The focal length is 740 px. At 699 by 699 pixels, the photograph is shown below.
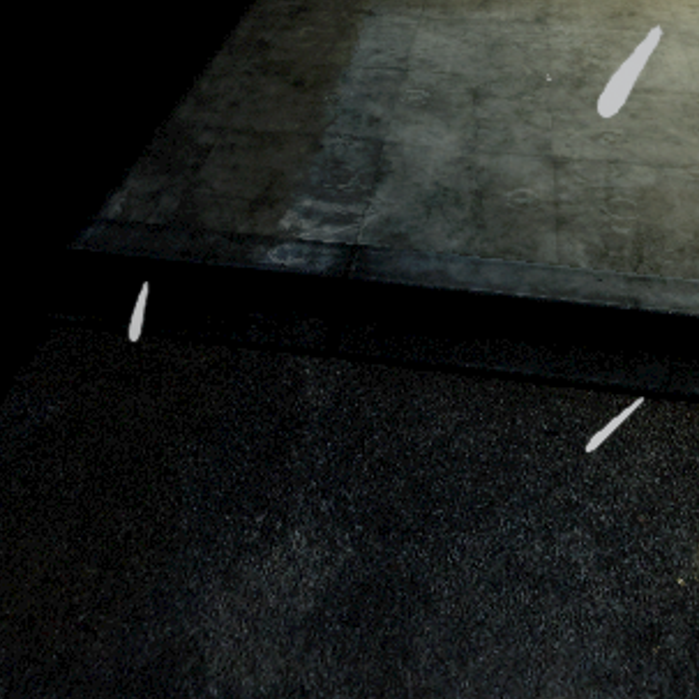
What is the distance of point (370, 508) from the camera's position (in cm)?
363

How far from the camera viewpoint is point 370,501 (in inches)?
144

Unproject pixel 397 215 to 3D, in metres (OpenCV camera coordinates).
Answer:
(0.32, -0.91, 4.82)

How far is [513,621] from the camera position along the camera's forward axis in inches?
128

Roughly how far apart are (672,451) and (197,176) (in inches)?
139

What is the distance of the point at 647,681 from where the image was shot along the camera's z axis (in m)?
3.07

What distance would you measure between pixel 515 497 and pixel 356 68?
14.0 ft

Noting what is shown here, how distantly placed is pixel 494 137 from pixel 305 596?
12.1 ft

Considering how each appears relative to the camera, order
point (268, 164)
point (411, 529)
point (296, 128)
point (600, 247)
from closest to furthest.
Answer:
point (411, 529) < point (600, 247) < point (268, 164) < point (296, 128)

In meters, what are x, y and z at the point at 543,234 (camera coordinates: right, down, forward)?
(1.25, -0.76, 4.66)

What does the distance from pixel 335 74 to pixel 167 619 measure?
4.67 m

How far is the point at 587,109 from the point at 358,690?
15.3 feet

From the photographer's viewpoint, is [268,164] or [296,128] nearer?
[268,164]

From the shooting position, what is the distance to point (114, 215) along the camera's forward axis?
15.9 feet

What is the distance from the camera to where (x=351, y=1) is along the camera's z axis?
7431 mm

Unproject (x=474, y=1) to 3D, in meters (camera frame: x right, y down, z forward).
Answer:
(1.31, -3.67, 7.41)

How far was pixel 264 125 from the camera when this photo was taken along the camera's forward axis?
5.66 meters

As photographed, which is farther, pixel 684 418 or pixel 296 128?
pixel 296 128

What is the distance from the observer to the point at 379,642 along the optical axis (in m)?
3.20

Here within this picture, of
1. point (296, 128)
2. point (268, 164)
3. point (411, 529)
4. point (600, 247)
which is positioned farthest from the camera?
point (296, 128)

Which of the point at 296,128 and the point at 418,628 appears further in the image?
the point at 296,128

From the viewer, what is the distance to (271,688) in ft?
10.1

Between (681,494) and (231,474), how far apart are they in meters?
2.22
